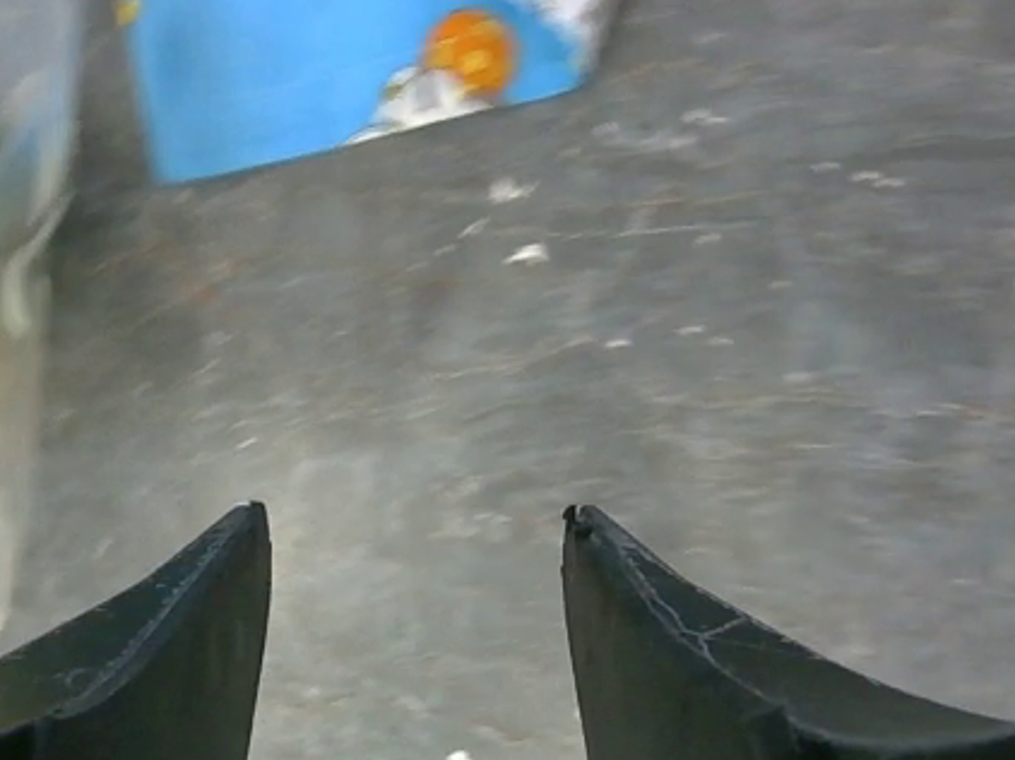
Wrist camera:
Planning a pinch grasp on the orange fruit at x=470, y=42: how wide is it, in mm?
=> Best guess: 32mm.
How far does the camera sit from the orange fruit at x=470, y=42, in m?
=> Maybe 0.336m.
